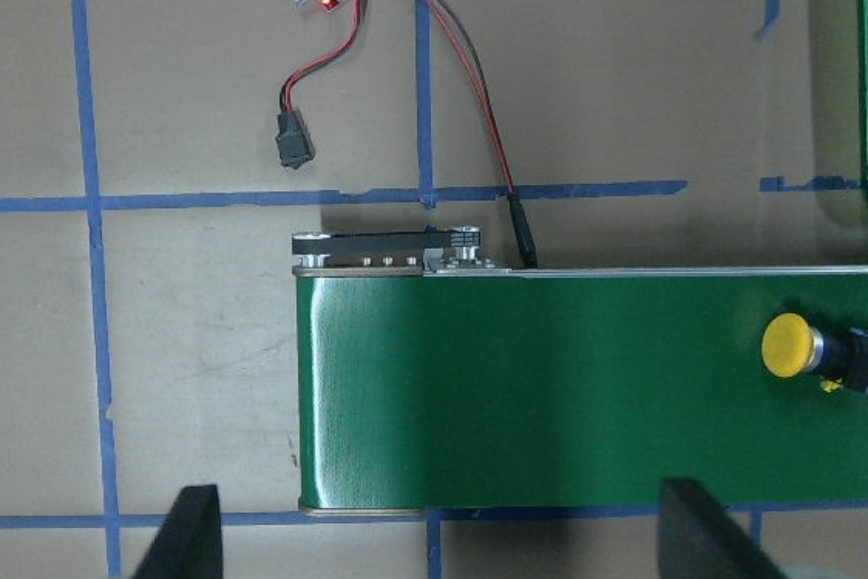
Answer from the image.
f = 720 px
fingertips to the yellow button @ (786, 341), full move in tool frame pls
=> 0.234 metres to the right, 0.035 metres down, 0.275 metres forward
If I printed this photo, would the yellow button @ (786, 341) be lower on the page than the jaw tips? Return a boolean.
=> false
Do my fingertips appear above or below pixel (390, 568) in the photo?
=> above
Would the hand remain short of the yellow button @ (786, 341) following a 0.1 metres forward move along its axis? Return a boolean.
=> true
